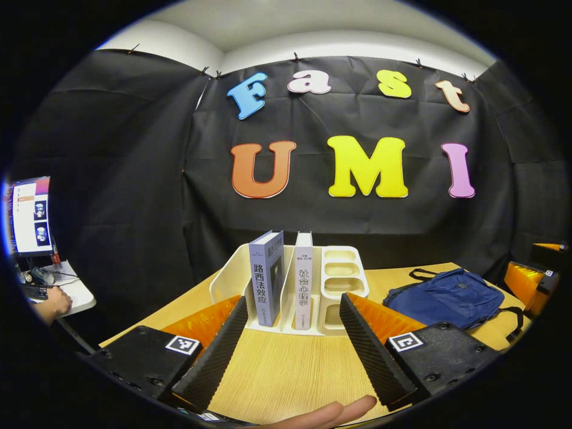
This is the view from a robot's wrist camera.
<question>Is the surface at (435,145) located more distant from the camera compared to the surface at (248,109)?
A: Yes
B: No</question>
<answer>B</answer>
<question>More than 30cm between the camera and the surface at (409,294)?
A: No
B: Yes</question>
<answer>B</answer>
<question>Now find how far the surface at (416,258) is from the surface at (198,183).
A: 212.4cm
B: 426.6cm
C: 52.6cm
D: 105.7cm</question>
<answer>D</answer>
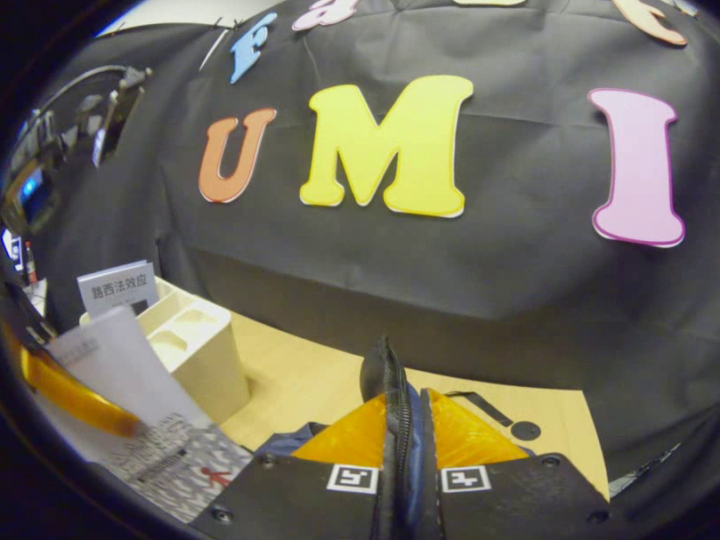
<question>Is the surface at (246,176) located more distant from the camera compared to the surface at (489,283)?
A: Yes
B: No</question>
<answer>A</answer>
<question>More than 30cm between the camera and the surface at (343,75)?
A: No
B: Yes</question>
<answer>B</answer>
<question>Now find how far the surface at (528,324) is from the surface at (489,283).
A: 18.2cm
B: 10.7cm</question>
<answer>B</answer>
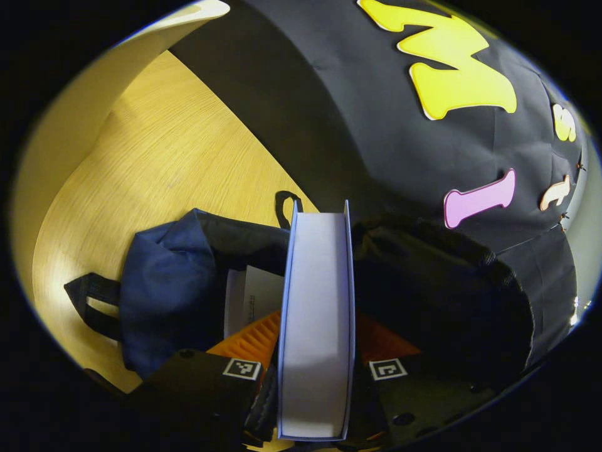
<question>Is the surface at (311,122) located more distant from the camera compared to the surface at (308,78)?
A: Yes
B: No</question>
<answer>A</answer>
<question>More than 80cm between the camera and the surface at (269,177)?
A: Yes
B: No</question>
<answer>B</answer>
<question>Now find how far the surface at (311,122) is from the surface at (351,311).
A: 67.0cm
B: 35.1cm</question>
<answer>B</answer>
